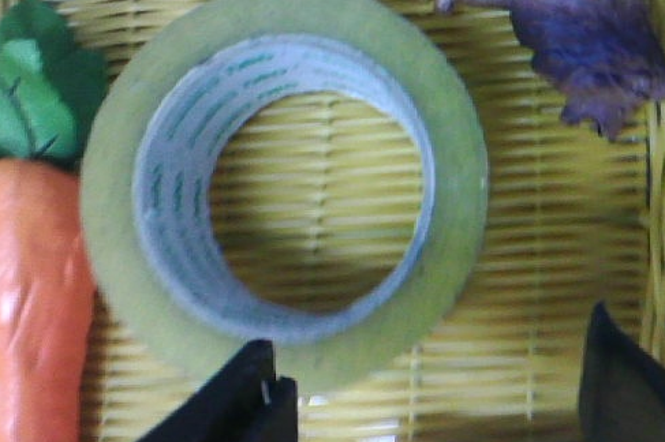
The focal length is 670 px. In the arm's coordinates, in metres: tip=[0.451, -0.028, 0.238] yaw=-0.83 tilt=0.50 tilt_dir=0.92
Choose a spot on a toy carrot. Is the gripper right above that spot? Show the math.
Toy carrot: at (47, 83)
Where the gripper would land: (468, 339)
Offset right in the image ≈ -0.123 m
Offset up in the image ≈ 0.081 m
Image right, in the arm's axes = (cos(yaw), sin(yaw)) = (cos(-0.83), sin(-0.83)) = (0.675, -0.738)
Image up, in the arm's axes = (-sin(yaw), cos(yaw)) = (0.738, 0.675)
Move = offset right * image right + offset up * image up = -0.123 * (0.675, -0.738) + 0.081 * (0.738, 0.675) = (-0.023, 0.145) m
Target = tip + move = (0.451, -0.028) + (-0.023, 0.145) = (0.428, 0.117) m
Length of the move = sqrt((-0.023)^2 + 0.145^2) = 0.147 m
Lined up (within 0.02 m)? 0.147 >= 0.02, so no
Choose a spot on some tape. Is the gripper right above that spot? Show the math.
Tape: at (262, 45)
Where the gripper would land: (468, 339)
Offset right in the image ≈ -0.053 m
Offset up in the image ≈ 0.086 m
Image right, in the arm's axes = (cos(yaw), sin(yaw)) = (cos(-0.83), sin(-0.83)) = (0.675, -0.738)
Image up, in the arm's axes = (-sin(yaw), cos(yaw)) = (0.738, 0.675)
Move = offset right * image right + offset up * image up = -0.053 * (0.675, -0.738) + 0.086 * (0.738, 0.675) = (0.028, 0.097) m
Target = tip + move = (0.451, -0.028) + (0.028, 0.097) = (0.479, 0.069) m
Length of the move = sqrt(0.028^2 + 0.097^2) = 0.101 m
Lined up (within 0.02 m)? 0.101 >= 0.02, so no
